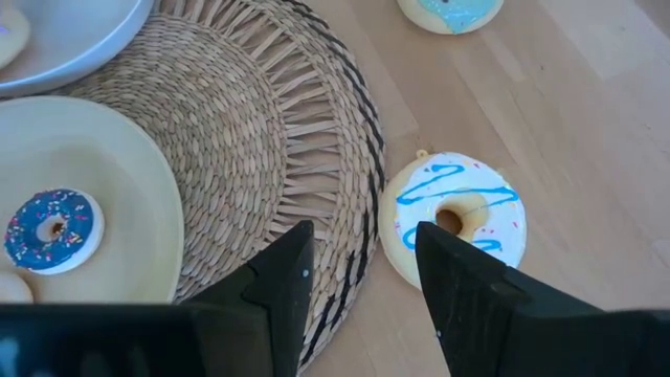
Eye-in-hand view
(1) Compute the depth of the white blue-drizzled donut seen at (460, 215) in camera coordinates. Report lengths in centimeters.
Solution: Approximately 19.7 cm
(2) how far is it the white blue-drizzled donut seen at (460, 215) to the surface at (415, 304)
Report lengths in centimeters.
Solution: Approximately 5.9 cm
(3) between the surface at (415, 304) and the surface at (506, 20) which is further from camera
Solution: The surface at (506, 20)
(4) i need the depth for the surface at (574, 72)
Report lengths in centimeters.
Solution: Approximately 24.9 cm
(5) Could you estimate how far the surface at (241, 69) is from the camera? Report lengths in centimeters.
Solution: Approximately 25.2 cm
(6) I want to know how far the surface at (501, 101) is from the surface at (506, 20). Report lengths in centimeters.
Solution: Approximately 7.4 cm
